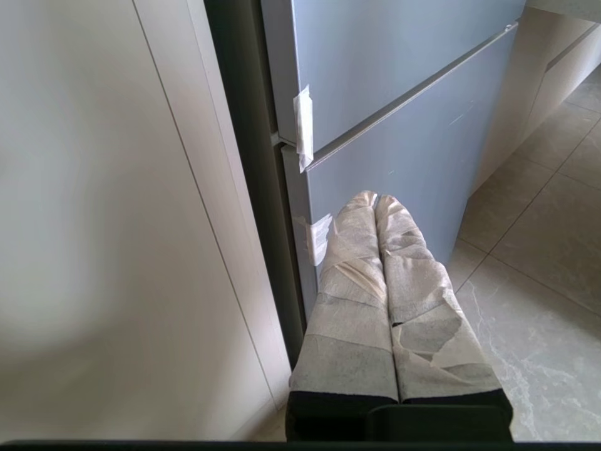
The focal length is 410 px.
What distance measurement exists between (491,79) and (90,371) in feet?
2.89

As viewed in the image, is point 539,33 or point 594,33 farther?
point 594,33

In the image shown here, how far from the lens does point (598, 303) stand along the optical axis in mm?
1236

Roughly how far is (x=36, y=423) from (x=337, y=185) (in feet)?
1.61

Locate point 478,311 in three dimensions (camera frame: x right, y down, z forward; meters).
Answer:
(0.570, 0.276, 1.258)

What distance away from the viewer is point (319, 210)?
0.59 m

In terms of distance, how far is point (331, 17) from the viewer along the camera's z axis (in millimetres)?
417

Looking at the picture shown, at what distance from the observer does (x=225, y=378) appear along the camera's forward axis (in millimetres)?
817

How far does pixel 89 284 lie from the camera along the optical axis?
48.1 cm

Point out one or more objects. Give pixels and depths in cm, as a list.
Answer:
- tiled floor [595,250]: 137.6 cm

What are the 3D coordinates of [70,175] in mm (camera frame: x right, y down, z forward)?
(-213, -46, 401)

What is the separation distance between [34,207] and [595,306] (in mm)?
1486

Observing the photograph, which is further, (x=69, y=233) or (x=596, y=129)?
(x=596, y=129)

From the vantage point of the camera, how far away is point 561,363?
1119mm

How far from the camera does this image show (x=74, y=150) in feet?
1.28

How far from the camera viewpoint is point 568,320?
1.21 meters

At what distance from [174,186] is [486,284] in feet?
3.81

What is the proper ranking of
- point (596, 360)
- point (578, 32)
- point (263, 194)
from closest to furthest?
point (263, 194)
point (596, 360)
point (578, 32)
